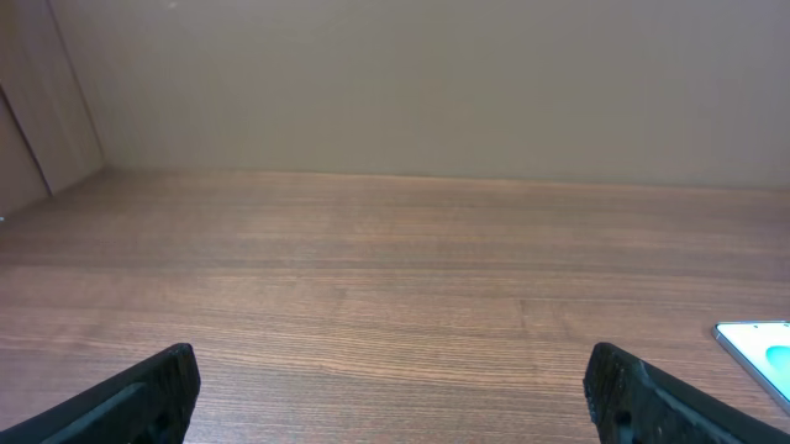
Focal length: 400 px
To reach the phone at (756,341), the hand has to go right.
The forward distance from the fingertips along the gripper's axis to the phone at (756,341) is 0.18 meters.
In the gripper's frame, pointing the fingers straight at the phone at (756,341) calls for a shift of 0.29 meters right and 0.16 meters down.
